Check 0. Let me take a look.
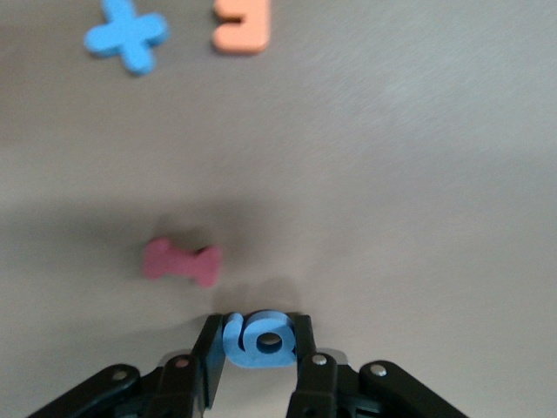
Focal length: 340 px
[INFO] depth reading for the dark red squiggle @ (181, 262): 146 mm
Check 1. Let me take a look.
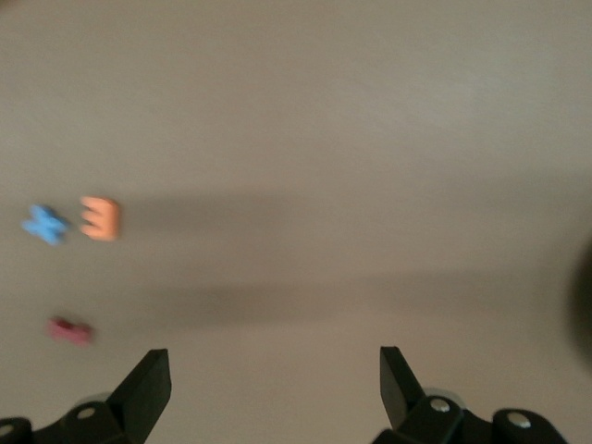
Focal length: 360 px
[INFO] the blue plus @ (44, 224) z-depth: 289 mm
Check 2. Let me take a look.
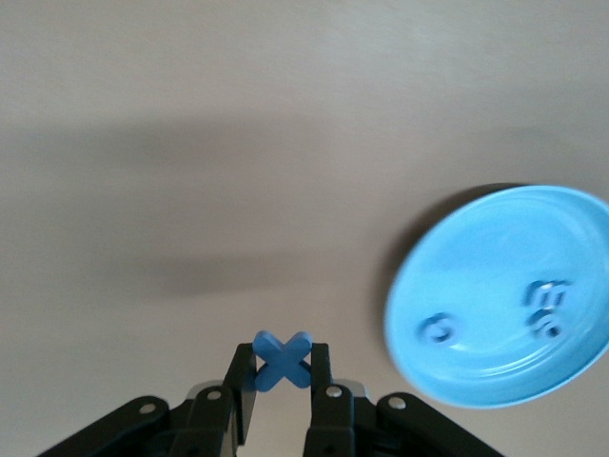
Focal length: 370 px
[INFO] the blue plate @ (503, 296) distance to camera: 304 mm
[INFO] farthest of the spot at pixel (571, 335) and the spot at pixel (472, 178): The spot at pixel (571, 335)
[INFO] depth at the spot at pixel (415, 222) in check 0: 157 mm
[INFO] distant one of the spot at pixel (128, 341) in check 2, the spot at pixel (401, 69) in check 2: The spot at pixel (128, 341) in check 2
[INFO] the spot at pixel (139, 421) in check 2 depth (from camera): 103 mm
